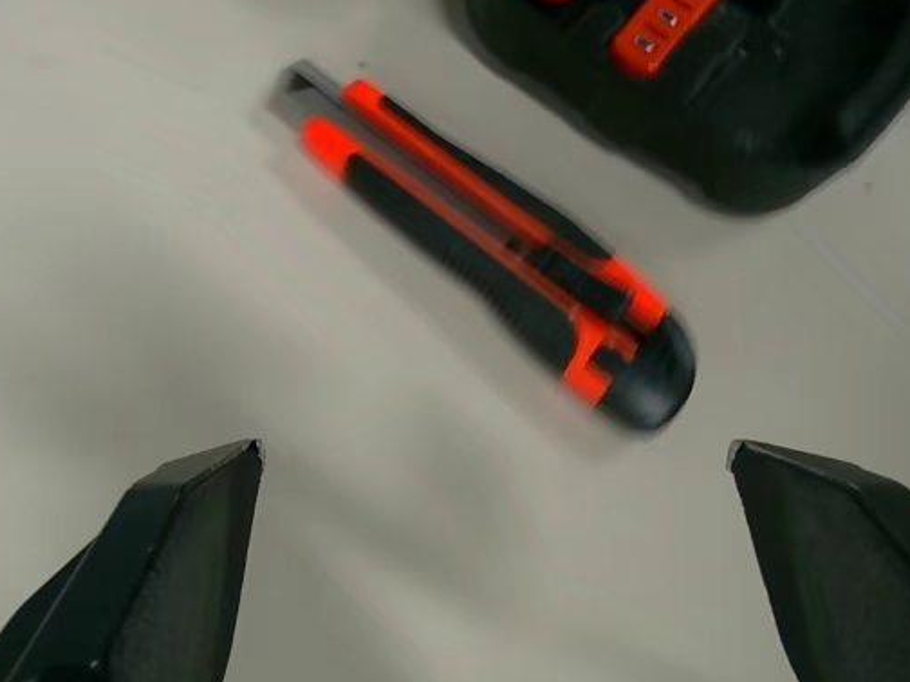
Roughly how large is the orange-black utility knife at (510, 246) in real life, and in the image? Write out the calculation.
Real size ≈ 15.7 cm
Endpoints: (307, 63), (683, 403)
Size in pixels = √((683 − 307)² + (403 − 63)²) = 507 px
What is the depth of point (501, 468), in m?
0.198
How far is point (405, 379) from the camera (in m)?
0.201
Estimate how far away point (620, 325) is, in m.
0.198
